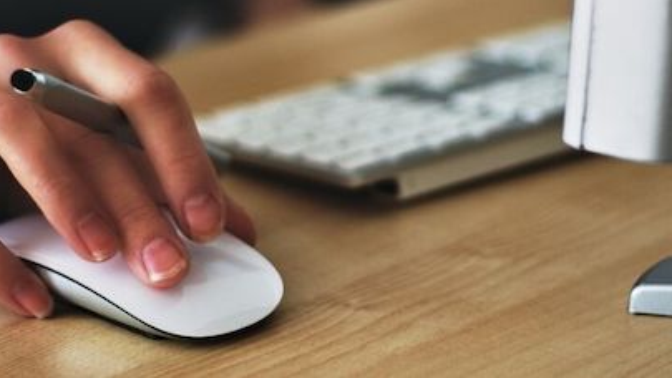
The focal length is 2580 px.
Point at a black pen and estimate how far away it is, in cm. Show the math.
Location: (87, 108)
Endpoints: (10, 77), (226, 166)
Apparent size = √((226 - 10)² + (166 - 77)²) = 234 px
Physical size ≈ 8.9 cm
Depth = focal length × physical size / apparent size = 2580 × 8.9 / 234 = 98.1 cm
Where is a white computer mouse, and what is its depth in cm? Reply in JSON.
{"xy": [143, 307], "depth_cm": 94.2}
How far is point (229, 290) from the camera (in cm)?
95.8
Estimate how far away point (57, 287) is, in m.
0.98
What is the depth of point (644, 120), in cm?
87.7
